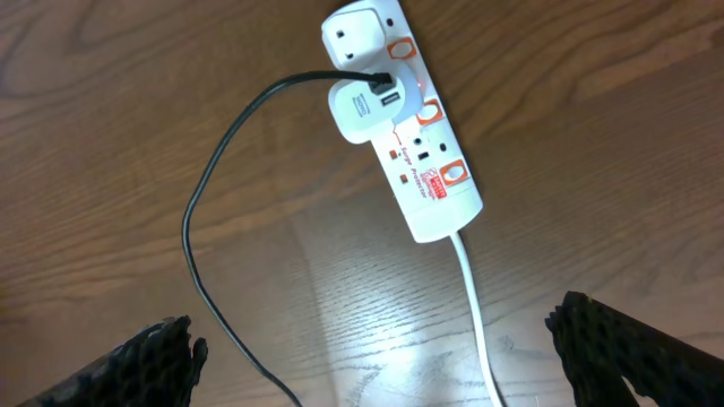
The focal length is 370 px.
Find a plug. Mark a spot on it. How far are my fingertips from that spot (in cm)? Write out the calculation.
Where the fingertips would meet: at (357, 336), depth ≈ 9.5 cm
Plug: at (370, 105), depth ≈ 27.4 cm
Forward = object depth - fingertip depth = 27.4 - 9.5 = 17.9 cm
Right of the fingertips ≈ 0.9 cm
Down from the fingertips ≈ -10.7 cm
Total distance = √(forward² + right² + down²) = √(17.9² + 0.9² + (-10.7)²) = 20.9 cm
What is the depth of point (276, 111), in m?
0.347
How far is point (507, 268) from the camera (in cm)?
33.8
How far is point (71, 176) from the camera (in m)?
0.397
